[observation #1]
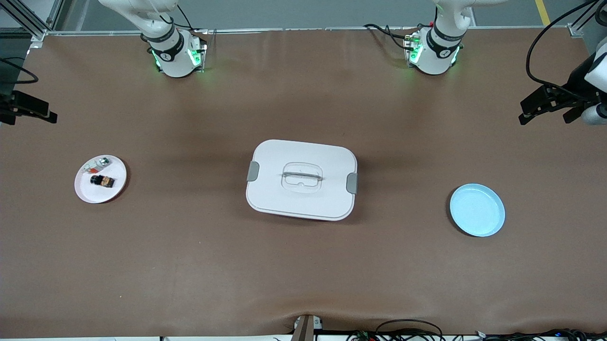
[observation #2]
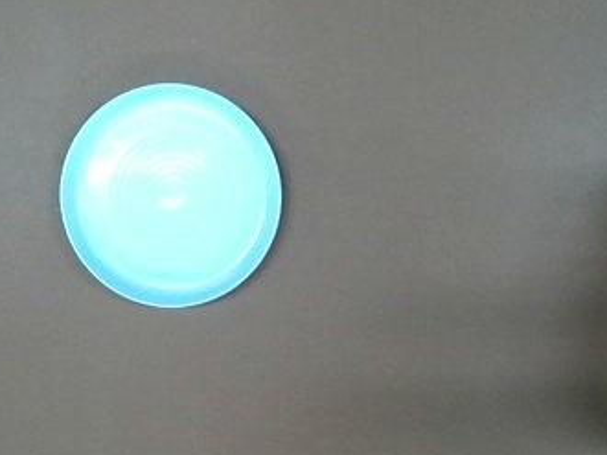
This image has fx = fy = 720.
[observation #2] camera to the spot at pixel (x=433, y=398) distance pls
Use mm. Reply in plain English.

It's roughly 622 mm from the lens.

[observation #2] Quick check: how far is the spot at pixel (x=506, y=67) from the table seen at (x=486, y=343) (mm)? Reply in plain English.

My estimate is 235 mm.

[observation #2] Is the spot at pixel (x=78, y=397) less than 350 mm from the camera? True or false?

False

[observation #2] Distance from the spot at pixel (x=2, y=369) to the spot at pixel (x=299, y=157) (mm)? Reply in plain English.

It comes to 320 mm.

